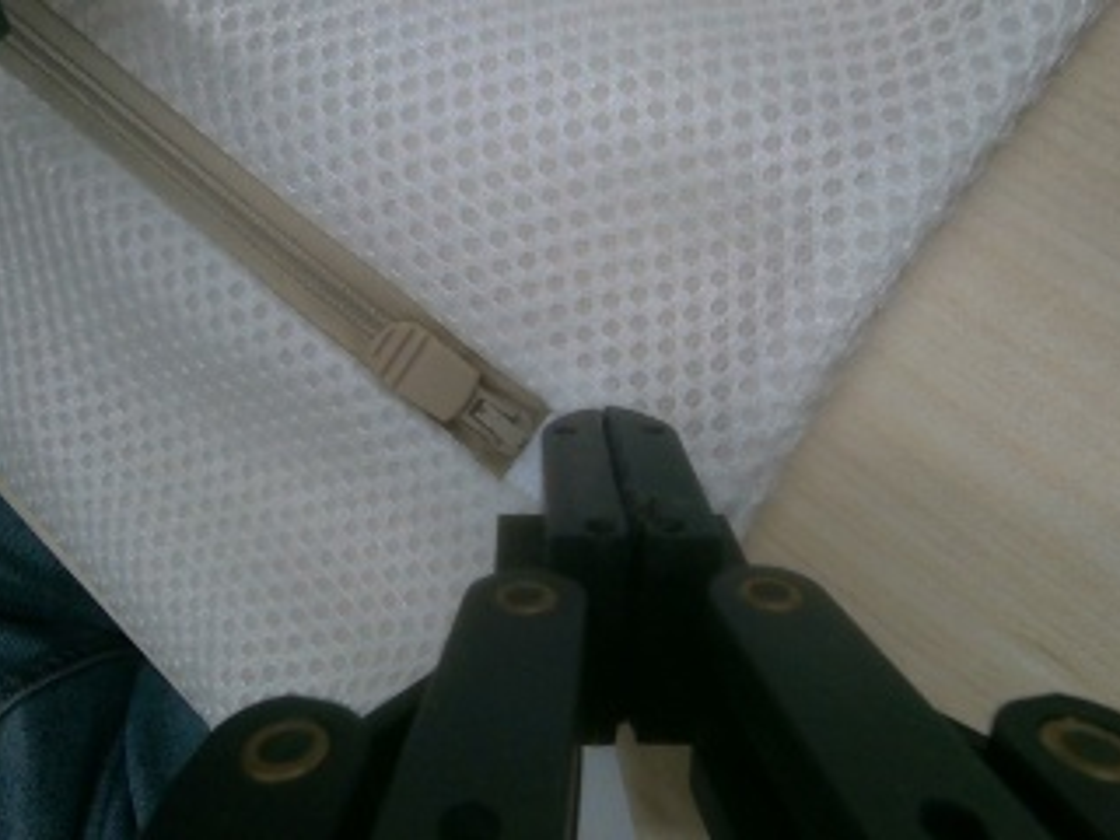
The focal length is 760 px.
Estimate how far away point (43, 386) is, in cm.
14.1
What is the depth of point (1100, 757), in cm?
5.0
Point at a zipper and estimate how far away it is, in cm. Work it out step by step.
Location: (306, 267)
Endpoints: (239, 256), (283, 201)
Span in pixels = √((283 − 239)² + (256 − 201)²) = 70 px
Physical span ≈ 1.2 cm
Depth = focal length × physical span ÷ span in pixels = 760 × 1.2 ÷ 70 = 13.0 cm
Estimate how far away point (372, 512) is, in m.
0.121
